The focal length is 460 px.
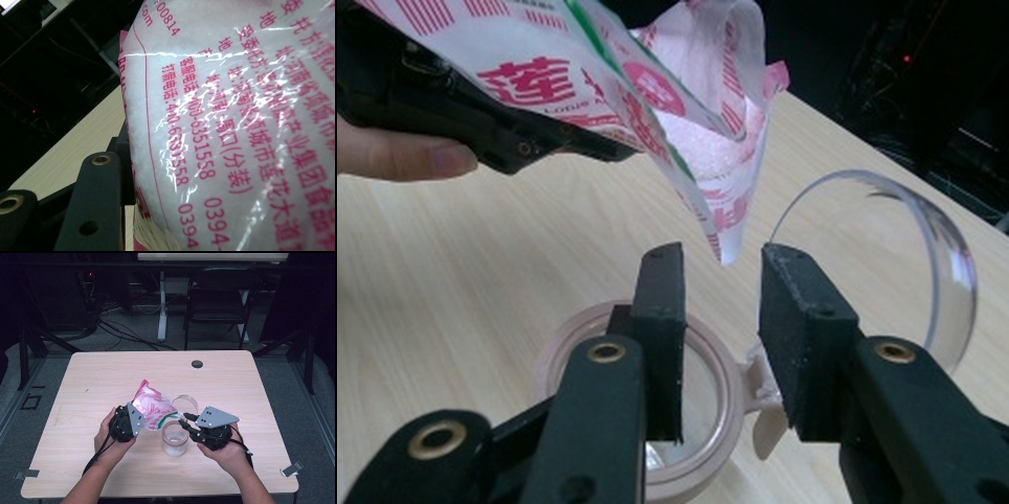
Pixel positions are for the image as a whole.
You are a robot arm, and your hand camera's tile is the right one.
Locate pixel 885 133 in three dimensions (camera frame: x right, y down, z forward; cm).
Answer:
(89.3, -49.7, 188.4)

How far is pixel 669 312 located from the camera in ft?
0.25

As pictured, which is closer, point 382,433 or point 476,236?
point 382,433

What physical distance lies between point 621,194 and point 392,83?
23.6 cm

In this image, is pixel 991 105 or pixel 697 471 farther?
pixel 991 105

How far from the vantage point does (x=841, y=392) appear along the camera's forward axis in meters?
0.08

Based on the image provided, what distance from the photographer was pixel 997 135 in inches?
70.92

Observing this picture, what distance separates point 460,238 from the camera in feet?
1.07

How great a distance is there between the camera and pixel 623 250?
0.34 meters

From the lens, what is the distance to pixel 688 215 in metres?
0.38

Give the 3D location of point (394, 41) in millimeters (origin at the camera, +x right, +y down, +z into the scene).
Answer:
(-95, -72, 156)

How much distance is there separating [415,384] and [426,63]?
170 mm

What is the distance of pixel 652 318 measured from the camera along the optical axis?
76 millimetres

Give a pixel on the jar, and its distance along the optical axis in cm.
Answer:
(713,398), 17.8 cm

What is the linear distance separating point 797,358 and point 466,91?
0.16m

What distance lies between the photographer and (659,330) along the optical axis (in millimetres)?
76

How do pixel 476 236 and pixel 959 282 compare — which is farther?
pixel 476 236

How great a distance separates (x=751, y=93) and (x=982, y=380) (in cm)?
29.3
